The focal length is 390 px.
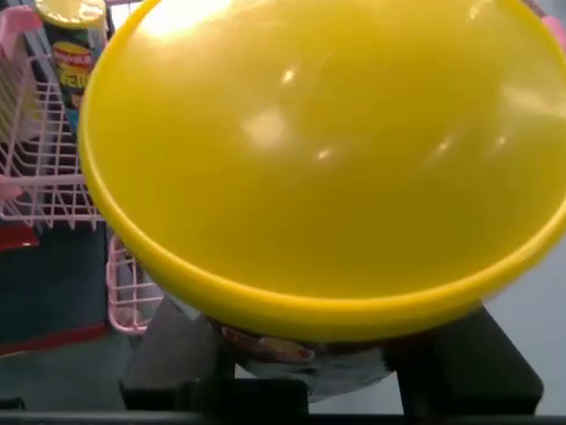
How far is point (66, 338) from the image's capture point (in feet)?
2.952

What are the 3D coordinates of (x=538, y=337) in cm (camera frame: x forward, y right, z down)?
(118.0, 76.5, 37.4)

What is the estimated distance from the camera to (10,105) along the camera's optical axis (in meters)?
0.503

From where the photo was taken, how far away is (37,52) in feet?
1.829

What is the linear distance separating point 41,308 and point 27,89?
1.853 feet

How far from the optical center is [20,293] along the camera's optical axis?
2.957 feet

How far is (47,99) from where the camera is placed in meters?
0.575

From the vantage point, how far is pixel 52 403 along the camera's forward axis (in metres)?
0.905

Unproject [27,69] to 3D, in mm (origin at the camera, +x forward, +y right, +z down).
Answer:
(550, -370, -207)

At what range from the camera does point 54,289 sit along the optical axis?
35.99 inches

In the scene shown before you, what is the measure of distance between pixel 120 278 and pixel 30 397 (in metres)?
0.331

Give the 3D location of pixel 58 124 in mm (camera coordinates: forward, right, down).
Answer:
(581, -343, -134)

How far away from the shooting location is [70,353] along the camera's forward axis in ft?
3.084

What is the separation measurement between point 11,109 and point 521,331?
1.366 m

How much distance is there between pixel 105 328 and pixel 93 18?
28.80 inches

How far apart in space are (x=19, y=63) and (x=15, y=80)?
1.16 inches

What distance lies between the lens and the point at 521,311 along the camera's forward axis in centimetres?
121.7
